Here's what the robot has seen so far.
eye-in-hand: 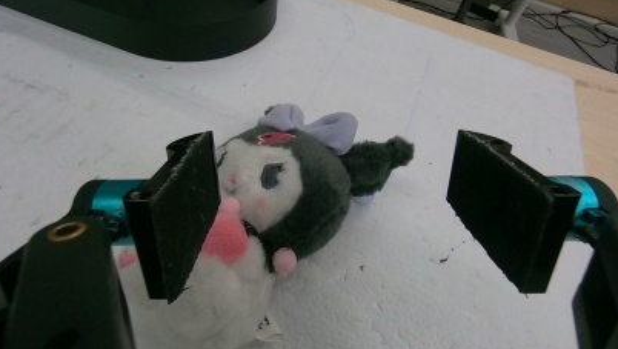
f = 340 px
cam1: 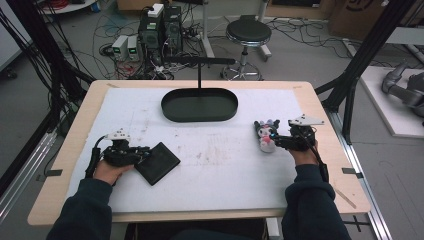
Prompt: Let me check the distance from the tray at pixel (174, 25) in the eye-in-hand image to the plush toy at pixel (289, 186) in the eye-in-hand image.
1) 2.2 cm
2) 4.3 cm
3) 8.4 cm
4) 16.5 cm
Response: 4

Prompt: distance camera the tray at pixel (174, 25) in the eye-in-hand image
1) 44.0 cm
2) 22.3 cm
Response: 2

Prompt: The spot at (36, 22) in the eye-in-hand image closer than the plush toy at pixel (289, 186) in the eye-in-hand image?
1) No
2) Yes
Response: 1

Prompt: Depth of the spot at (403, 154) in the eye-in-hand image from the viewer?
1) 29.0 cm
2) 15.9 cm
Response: 2

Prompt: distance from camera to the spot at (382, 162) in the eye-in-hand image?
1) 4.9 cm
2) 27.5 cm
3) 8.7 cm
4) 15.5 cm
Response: 4

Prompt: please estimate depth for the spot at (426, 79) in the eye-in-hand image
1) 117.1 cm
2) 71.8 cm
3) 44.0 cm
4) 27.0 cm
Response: 4

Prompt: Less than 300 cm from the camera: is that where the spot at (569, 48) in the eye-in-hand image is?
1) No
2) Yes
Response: 2

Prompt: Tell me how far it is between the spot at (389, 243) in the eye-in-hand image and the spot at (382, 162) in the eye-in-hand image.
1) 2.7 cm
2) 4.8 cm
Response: 2

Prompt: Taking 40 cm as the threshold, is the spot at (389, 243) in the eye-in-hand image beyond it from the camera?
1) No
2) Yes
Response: 1

